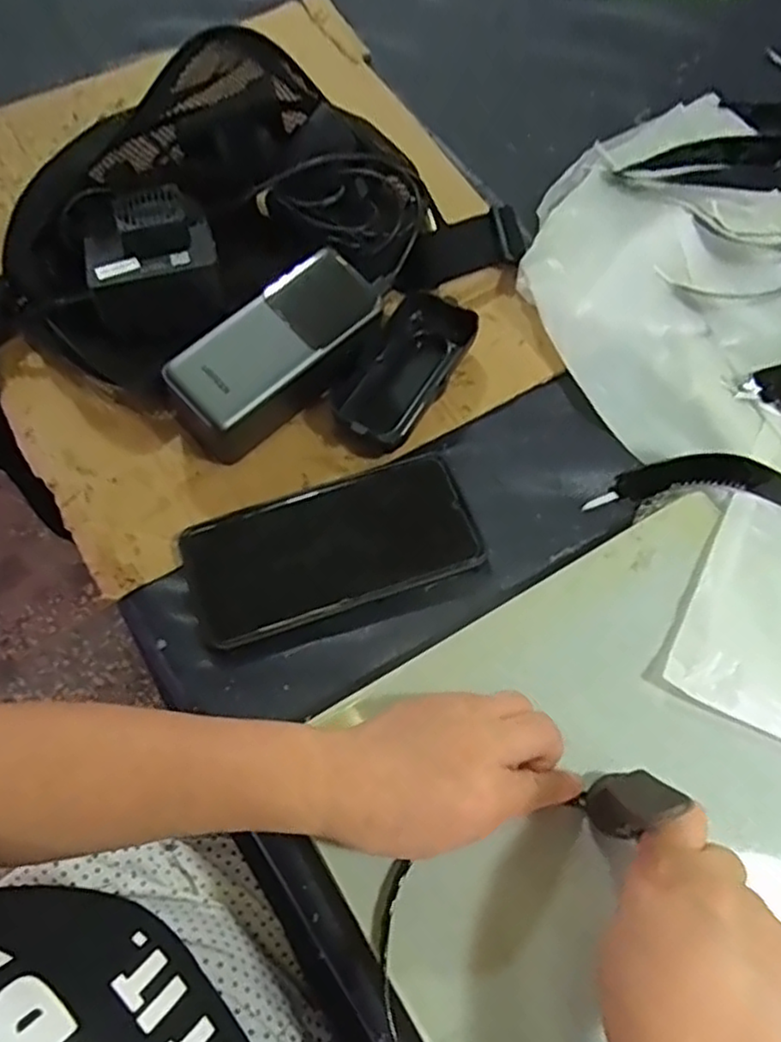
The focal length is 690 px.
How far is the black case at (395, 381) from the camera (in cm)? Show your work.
Edges: (453, 302), (351, 439)
Real size parallel to the image plane ≈ 10.5 cm
Size in pixels = sqrt((453 - 351)^2 + (439 - 302)^2) = 171 px
Distance = focal length * real size / size in pixels = 690 * 10.5 / 171 = 42.4 cm
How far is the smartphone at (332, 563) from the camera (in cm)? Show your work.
Edges: (190, 597), (465, 503)
Real size parallel to the image plane ≈ 16.7 cm
Size in pixels = sqrt((465 - 190)^2 + (597 - 503)^2) = 291 px
Distance = focal length * real size / size in pixels = 690 * 16.7 / 291 = 39.6 cm
